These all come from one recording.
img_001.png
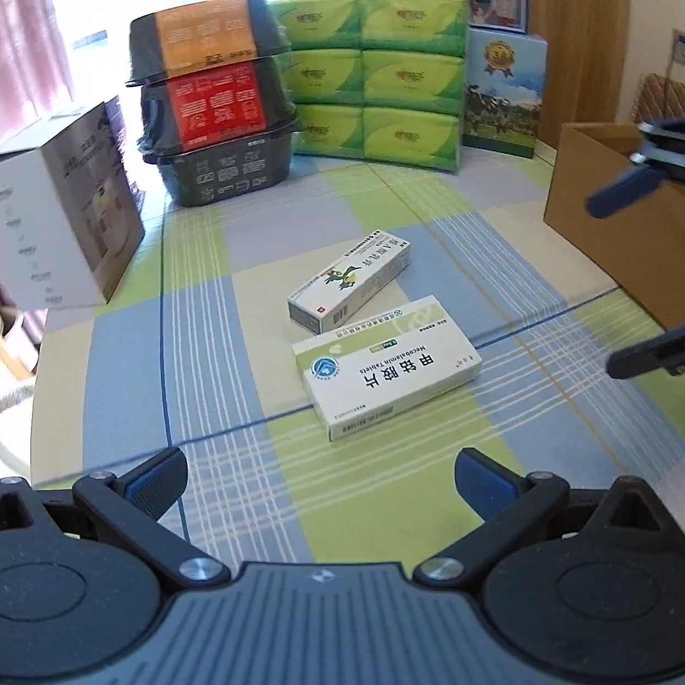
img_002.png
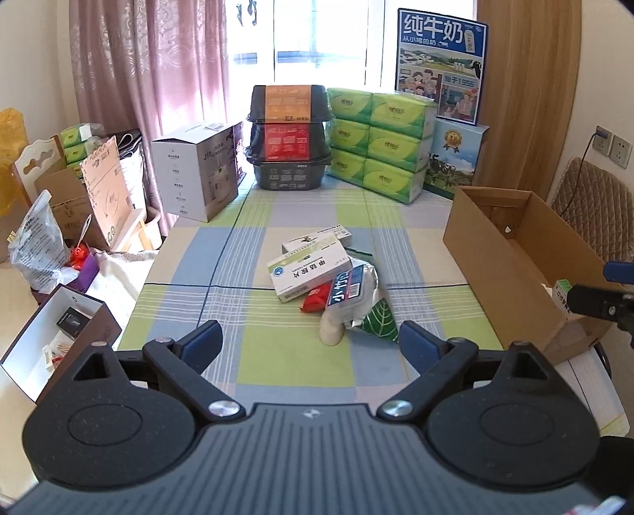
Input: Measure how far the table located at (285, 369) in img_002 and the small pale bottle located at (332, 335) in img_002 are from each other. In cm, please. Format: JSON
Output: {"estimate_cm": 7.6}
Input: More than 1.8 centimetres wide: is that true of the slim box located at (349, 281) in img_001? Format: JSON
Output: {"estimate": true}
